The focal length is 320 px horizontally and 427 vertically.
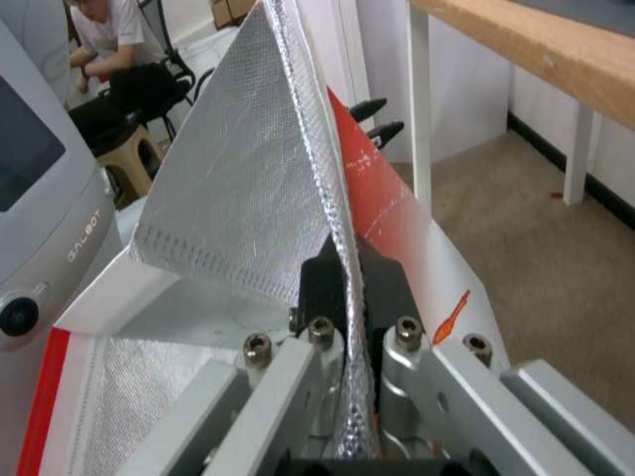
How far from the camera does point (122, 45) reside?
1684 millimetres

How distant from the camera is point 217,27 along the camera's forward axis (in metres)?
2.93

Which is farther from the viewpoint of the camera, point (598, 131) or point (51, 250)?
point (598, 131)

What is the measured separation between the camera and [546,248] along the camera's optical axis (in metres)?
1.03

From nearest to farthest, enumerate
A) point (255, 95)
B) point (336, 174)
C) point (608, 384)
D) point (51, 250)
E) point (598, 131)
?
point (336, 174) < point (255, 95) < point (51, 250) < point (608, 384) < point (598, 131)

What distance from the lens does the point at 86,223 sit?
27.7cm

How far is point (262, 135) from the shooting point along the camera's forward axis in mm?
173

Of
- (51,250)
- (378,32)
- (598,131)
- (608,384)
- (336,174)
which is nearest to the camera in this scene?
(336,174)

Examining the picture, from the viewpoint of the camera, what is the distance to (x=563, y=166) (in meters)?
1.19

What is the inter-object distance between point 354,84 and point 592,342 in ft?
3.33

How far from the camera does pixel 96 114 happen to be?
1.52 metres

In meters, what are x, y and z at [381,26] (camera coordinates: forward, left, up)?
(1.265, -0.241, 0.635)

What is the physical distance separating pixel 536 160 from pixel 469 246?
45.2 centimetres

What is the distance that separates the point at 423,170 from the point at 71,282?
0.92m

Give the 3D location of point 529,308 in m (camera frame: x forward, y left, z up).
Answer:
(0.929, -0.610, -0.152)

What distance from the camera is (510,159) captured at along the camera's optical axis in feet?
4.40

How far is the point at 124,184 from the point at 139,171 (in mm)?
91

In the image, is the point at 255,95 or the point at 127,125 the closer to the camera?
the point at 255,95

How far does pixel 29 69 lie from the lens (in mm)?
261

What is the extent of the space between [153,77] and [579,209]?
82.68 inches

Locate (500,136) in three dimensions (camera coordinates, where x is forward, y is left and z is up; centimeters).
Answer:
(145.4, -82.1, 35.3)

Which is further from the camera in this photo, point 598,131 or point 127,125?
point 127,125

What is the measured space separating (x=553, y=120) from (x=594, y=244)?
418 mm
